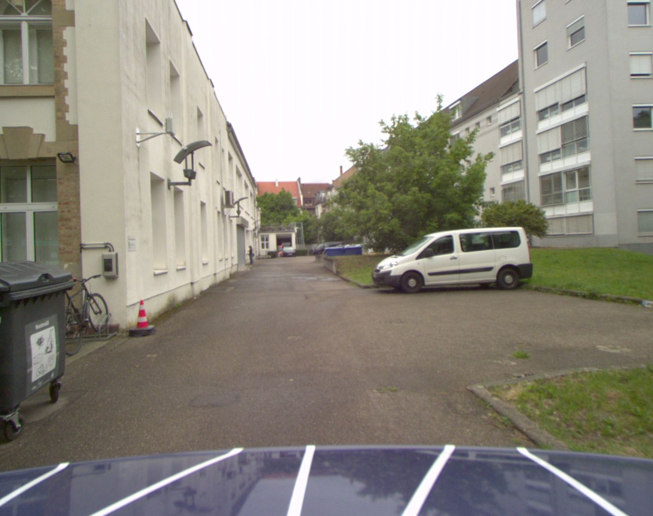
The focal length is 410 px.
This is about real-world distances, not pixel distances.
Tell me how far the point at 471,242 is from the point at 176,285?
9.73m

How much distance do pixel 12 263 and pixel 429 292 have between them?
37.4 ft

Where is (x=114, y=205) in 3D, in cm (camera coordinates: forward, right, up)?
(731, -387, 96)

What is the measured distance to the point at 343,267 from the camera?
862 inches

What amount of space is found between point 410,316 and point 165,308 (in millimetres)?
5827

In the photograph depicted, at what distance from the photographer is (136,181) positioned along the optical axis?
26.7 feet

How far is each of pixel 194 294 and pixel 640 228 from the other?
25.5m

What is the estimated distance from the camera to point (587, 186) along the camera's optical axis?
1108 inches

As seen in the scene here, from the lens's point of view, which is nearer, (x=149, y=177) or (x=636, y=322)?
(x=636, y=322)

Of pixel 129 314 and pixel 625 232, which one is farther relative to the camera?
pixel 625 232

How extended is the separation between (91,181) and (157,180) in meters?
2.29

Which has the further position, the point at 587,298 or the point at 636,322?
the point at 587,298

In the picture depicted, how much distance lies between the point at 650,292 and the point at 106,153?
13.4 m

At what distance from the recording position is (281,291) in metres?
14.9

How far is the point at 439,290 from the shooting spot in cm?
1267

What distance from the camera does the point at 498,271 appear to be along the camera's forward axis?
41.6ft

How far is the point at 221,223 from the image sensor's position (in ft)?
64.4

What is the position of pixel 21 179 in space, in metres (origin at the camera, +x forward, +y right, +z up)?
(7.85, -6.06, 1.56)

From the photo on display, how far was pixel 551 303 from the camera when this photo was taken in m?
10.7

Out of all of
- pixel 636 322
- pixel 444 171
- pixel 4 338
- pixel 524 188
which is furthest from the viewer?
pixel 524 188

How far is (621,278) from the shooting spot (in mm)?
15490

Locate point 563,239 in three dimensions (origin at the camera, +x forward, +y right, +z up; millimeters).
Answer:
(28414, 15930, 1323)

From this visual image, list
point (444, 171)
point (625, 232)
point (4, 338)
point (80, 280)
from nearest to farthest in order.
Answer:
point (4, 338) → point (80, 280) → point (444, 171) → point (625, 232)
